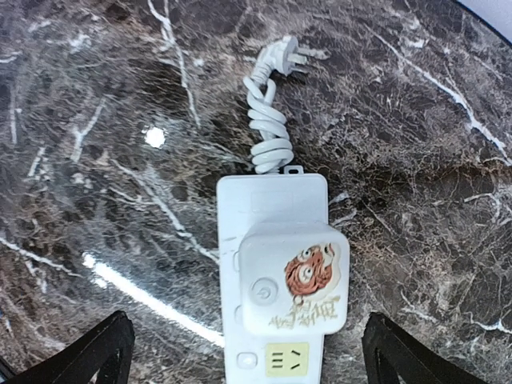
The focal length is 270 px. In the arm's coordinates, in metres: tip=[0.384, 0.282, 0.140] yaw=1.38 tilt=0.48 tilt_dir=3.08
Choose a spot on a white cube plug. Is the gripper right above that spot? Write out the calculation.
White cube plug: at (294, 278)
Going straight down, the gripper lands at: (255, 298)
Error right in the picture ≈ 0.020 m
Error up in the picture ≈ 0.011 m
Picture right, in the arm's axes = (cos(yaw), sin(yaw)) = (cos(1.38), sin(1.38)) = (0.190, 0.982)
Picture up, in the arm's axes = (-sin(yaw), cos(yaw)) = (-0.982, 0.190)
Move = error right × picture right + error up × picture up = 0.020 × (0.190, 0.982) + 0.011 × (-0.982, 0.190) = (-0.007, 0.022) m
Target = tip + move = (0.384, 0.282) + (-0.007, 0.022) = (0.377, 0.304) m
Distance to move = √((-0.007)² + 0.022²) = 0.023 m
Lined up (within 0.02 m)? 0.023 ≥ 0.02, so no
